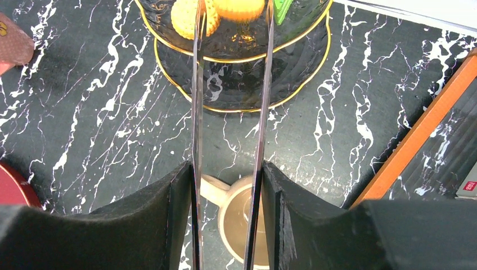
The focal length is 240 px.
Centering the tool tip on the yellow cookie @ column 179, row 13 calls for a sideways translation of 5 centimetres left.
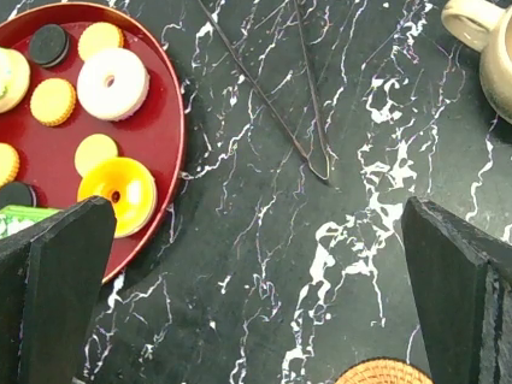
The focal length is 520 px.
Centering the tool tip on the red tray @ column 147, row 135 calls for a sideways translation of 11 centimetres left.
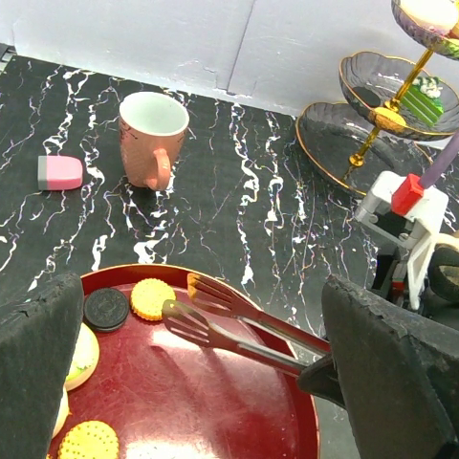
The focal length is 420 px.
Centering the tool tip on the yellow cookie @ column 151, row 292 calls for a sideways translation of 6 centimetres left.
